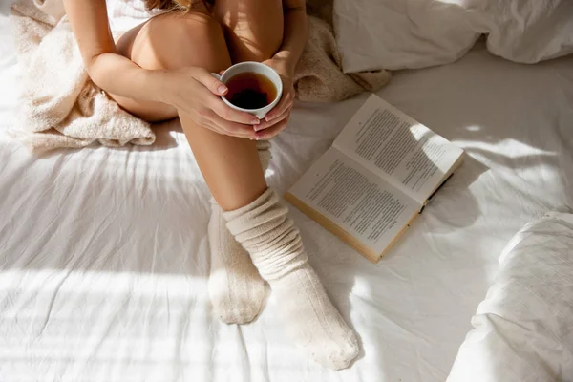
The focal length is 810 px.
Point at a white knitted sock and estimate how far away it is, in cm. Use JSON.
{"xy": [235, 266], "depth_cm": 129.8}
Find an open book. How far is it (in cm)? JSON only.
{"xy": [374, 177], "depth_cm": 140.9}
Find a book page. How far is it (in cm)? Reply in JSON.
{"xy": [397, 148], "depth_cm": 142.8}
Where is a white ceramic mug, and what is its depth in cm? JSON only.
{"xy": [258, 71], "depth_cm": 107.0}
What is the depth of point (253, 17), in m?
1.251
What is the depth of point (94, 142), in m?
1.407
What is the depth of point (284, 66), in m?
1.245
